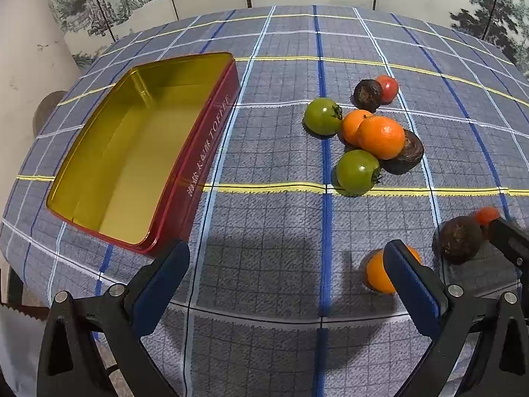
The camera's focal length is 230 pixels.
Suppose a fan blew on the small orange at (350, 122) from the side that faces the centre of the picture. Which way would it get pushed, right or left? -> Right
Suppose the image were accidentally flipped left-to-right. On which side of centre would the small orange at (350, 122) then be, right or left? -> Left
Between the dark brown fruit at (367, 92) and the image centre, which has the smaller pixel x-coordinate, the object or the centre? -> The centre
